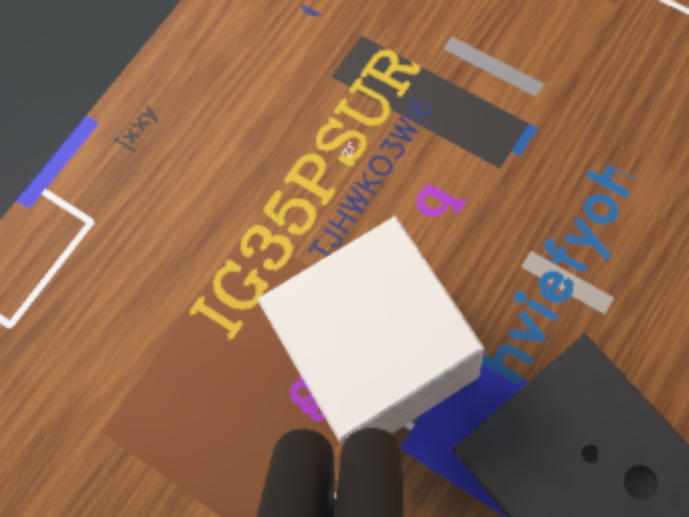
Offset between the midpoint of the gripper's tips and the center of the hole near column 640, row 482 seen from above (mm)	76 mm
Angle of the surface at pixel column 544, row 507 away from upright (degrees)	90°
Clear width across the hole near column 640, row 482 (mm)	10 mm
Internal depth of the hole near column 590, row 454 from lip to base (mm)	4 mm
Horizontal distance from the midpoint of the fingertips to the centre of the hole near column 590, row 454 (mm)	64 mm
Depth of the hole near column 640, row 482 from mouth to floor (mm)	5 mm
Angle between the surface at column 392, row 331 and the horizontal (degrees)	0°
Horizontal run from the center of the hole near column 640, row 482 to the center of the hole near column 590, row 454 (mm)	16 mm
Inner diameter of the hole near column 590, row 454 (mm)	5 mm
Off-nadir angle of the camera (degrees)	19°
